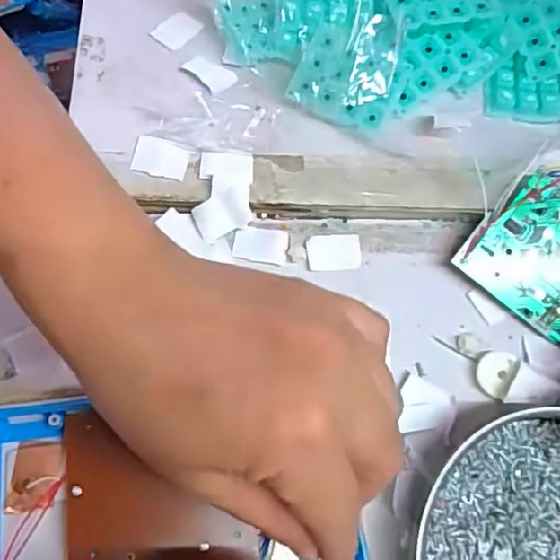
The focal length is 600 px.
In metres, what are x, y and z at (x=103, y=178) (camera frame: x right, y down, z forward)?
(-0.066, -0.039, 0.216)

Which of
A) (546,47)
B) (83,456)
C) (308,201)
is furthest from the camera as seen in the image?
(546,47)

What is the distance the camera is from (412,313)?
1.074 ft

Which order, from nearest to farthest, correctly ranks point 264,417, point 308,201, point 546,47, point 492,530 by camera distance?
point 264,417 → point 492,530 → point 308,201 → point 546,47

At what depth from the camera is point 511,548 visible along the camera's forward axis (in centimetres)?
29.0

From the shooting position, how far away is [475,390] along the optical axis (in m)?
0.319

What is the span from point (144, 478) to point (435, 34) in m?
0.284

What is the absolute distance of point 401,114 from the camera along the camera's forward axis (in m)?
0.348

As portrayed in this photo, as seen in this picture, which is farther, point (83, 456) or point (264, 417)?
point (83, 456)

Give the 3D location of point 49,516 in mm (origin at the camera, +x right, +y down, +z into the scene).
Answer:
(-93, 94, 244)

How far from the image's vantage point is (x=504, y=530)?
292mm

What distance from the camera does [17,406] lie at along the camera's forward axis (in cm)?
24.4

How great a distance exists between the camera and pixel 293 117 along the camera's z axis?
13.33 inches

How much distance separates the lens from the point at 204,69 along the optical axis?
0.340 meters

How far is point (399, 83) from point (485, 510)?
22.3cm

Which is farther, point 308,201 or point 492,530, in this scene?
point 308,201

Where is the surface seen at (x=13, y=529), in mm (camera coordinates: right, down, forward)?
(-107, 98, 241)

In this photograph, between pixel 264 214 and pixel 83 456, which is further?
pixel 264 214

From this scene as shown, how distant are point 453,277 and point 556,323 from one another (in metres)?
0.055

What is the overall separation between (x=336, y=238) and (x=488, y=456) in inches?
4.99

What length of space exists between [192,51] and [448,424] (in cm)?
24.9

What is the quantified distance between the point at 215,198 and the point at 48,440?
0.469 ft

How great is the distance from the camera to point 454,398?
12.45 inches
